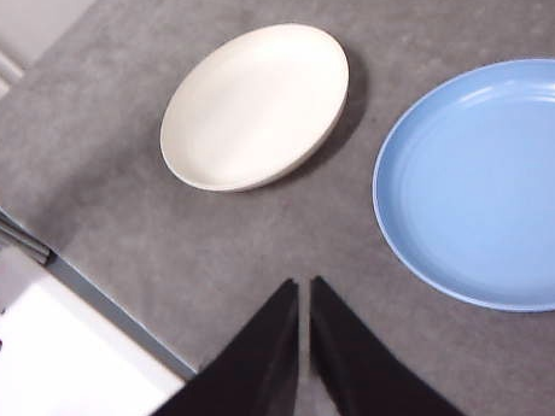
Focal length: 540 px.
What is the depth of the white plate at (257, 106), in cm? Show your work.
Physical size ≈ 19.6 cm
Edge pixels: (174, 174), (338, 43)
Apparent size = √((338 − 174)² + (174 − 43)²) = 210 px
Distance from the camera = focal length × physical size ÷ apparent size = 540 × 19.6 ÷ 210 = 50.4 cm
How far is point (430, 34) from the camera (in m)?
0.51
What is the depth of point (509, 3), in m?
0.49
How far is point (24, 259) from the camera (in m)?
0.56
